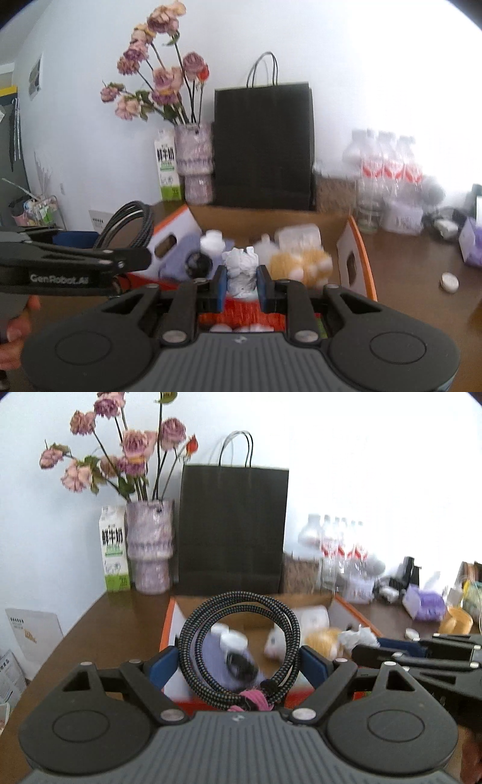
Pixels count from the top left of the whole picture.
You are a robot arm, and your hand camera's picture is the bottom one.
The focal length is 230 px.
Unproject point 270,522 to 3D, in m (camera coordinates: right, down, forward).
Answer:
(0.075, -0.169, 0.508)

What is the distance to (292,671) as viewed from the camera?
0.432ft

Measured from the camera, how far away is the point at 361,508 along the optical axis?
61.3 centimetres

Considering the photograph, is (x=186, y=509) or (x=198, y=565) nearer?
(x=186, y=509)

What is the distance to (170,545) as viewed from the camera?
0.539 metres

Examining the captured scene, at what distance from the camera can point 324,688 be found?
0.236 feet

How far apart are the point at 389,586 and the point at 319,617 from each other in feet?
1.734

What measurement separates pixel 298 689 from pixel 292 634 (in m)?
0.105

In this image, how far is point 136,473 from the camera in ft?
1.279

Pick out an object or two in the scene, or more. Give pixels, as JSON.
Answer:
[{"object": "black braided coiled cable", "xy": [240, 651]}]

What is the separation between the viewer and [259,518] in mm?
507

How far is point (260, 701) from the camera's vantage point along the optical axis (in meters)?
0.113

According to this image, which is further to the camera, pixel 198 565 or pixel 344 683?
pixel 198 565

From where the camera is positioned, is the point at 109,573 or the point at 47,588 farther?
the point at 47,588

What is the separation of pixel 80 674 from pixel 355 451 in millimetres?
794

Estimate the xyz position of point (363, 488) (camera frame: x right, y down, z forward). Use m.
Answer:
(0.399, -0.336, 0.585)

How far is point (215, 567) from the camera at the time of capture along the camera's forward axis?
1.816 ft

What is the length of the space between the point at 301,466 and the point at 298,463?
0.045 feet
